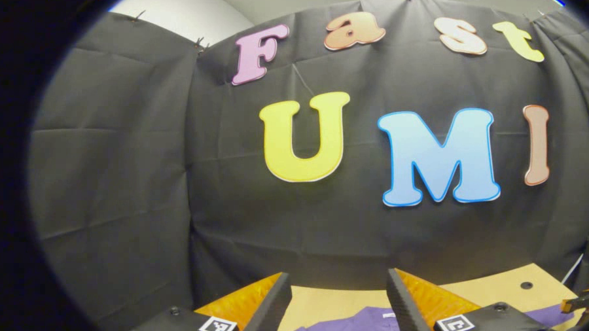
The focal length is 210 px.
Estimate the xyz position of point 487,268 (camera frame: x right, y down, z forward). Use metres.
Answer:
(0.710, 0.446, 0.443)

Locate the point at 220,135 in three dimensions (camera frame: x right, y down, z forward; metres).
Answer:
(-0.369, -0.167, 0.980)

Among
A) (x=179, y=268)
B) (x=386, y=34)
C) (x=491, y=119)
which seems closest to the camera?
(x=491, y=119)

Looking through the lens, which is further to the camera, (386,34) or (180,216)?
(180,216)

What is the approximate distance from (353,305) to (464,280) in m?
0.459

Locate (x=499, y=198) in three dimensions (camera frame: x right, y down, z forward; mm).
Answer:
(691, 117, 452)

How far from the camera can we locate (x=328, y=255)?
71.5 centimetres

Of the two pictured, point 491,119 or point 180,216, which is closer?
point 491,119

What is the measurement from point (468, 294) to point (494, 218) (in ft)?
1.073

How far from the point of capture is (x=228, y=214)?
3.079 ft

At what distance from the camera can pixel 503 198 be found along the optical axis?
443 mm

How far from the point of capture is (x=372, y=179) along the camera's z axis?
663mm

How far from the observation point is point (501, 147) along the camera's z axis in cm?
45.5

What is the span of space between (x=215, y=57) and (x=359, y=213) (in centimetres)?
125.7

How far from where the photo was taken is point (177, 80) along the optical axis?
106.0cm

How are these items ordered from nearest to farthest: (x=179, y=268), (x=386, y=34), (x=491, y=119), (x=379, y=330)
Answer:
(x=379, y=330)
(x=491, y=119)
(x=386, y=34)
(x=179, y=268)

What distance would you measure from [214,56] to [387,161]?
3.957ft

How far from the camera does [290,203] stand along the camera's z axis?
79.3 centimetres

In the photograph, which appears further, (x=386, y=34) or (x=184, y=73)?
(x=184, y=73)

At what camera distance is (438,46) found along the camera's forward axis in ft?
1.831

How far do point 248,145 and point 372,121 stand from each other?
0.525 m

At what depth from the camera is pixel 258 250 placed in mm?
860

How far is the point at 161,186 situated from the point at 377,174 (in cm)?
104.1
